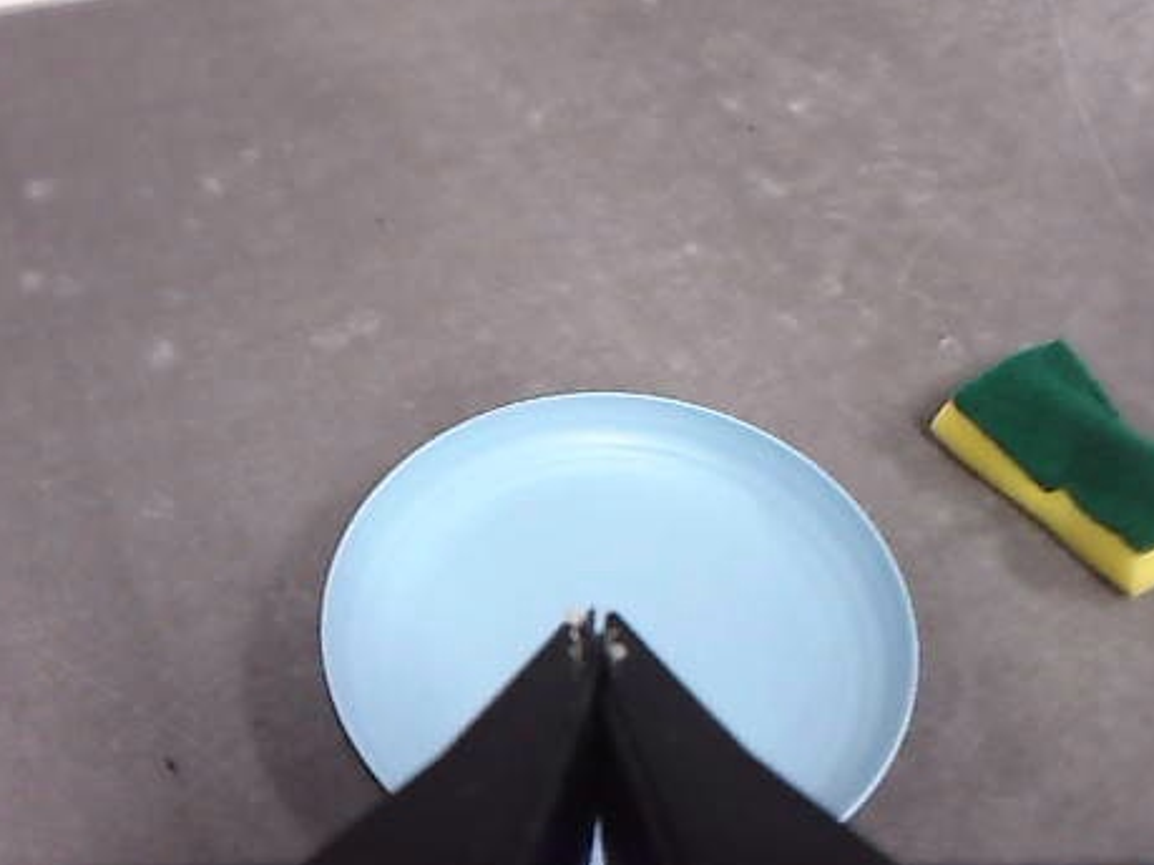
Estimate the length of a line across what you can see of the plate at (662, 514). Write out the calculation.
Physical size ≈ 20.5 cm
Opposite edges: (327, 579), (914, 618)
Apparent size = sqrt((914 - 327)^2 + (618 - 579)^2) = 588 px
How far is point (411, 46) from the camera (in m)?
0.698
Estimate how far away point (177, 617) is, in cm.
40.4
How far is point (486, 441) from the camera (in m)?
0.444
